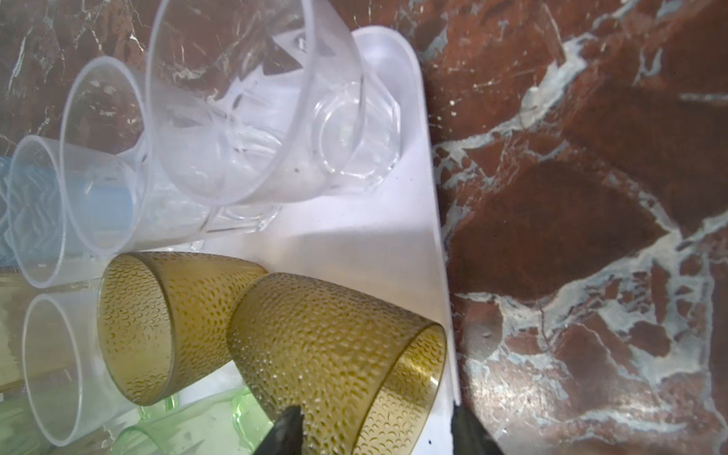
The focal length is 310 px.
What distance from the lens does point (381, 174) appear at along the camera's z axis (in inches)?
6.75

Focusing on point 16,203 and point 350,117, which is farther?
point 16,203

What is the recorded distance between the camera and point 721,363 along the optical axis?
111 mm

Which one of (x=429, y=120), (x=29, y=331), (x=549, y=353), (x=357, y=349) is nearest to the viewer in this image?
(x=357, y=349)

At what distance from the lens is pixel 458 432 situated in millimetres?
82

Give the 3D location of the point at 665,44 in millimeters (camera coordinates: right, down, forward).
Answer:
(119, -67, 122)

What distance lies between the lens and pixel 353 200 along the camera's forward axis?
0.19 metres

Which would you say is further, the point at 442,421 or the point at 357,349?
the point at 442,421

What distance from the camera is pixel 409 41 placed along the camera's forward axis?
0.569ft

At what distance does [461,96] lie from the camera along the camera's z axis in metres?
0.16

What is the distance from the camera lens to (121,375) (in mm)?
166

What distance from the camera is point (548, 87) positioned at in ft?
0.46

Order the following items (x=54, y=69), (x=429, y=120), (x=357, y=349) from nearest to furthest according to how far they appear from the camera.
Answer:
(x=357, y=349) < (x=429, y=120) < (x=54, y=69)

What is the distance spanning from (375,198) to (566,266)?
0.10 meters

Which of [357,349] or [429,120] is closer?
[357,349]

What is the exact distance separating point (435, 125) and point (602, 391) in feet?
0.46

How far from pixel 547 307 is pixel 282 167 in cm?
13.0

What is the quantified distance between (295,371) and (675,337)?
0.499ft

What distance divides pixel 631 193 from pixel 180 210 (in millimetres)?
199

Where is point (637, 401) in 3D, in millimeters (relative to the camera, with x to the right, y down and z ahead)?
(116, 69, 123)

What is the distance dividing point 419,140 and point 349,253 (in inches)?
2.87

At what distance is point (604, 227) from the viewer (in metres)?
0.13

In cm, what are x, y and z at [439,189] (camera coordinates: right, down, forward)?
(4.1, -1.8, 16.4)
